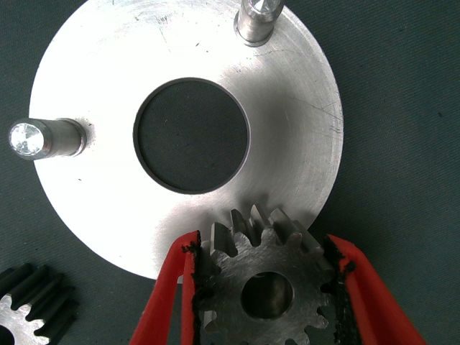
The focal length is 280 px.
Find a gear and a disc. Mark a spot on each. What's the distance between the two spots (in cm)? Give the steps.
Gear: pixel (267, 288), depth: about 8.4 cm
Disc: pixel (287, 173), depth: about 12.5 cm
Gap in the image plane: about 3.8 cm
Depth gap = 12.5 - 8.4 = 4.1 cm
Distance = sqrt(gap in the image plane^2 + depth gap^2) = sqrt(3.8^2 + 4.1^2) = 5.6 cm
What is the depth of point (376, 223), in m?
0.139
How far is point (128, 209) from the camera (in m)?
0.122
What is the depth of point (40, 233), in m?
0.126
